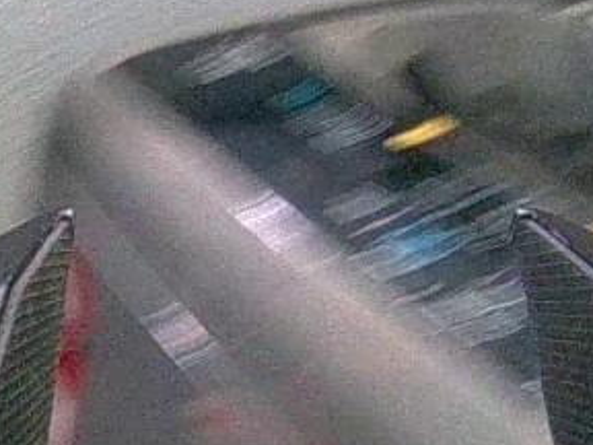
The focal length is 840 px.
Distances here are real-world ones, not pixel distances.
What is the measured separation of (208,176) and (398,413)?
11.7 cm

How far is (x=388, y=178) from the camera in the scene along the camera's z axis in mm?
301

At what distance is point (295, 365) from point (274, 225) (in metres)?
0.046

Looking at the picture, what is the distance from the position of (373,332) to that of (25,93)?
358 millimetres

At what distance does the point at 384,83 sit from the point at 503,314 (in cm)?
24.5

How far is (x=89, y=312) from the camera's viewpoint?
0.362 m

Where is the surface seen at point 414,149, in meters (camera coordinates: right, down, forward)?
(0.044, -0.028, 0.321)

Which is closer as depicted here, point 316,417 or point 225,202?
point 316,417

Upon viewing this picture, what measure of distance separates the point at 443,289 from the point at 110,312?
0.513ft

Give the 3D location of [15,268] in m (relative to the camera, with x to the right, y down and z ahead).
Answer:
(-0.030, 0.005, 0.089)

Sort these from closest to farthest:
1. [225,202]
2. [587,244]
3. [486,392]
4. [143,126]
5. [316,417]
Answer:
[587,244], [486,392], [316,417], [225,202], [143,126]

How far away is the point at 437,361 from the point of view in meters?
0.224

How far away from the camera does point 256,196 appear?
11.54 inches

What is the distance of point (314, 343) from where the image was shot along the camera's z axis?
0.254 metres

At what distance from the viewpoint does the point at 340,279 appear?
0.251 metres

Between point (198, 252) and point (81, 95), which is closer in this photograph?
point (198, 252)

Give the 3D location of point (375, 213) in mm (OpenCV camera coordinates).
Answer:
(26, -4, 282)

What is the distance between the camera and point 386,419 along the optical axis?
0.234m

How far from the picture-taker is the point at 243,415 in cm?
28.1

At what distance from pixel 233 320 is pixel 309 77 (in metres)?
0.140

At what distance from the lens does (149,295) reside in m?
0.323

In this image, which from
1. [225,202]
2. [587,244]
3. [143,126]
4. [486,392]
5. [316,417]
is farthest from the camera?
[143,126]

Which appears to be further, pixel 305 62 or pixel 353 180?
pixel 305 62
